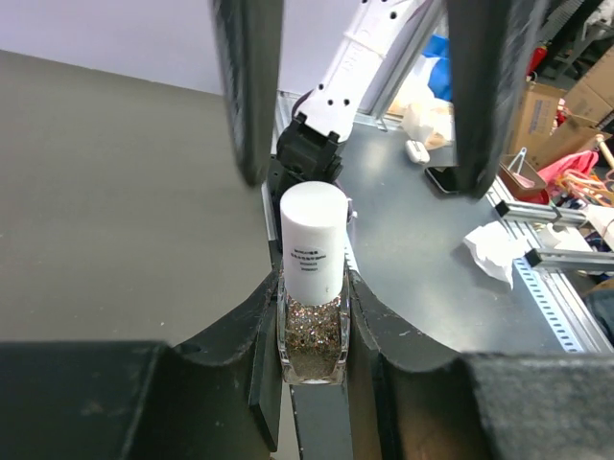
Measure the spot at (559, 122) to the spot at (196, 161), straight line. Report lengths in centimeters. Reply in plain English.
Roughly 301 cm in a straight line.

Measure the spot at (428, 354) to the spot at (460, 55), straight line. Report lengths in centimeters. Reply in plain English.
Roughly 7 cm in a straight line.

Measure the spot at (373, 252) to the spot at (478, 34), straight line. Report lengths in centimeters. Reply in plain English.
Roughly 51 cm in a straight line.

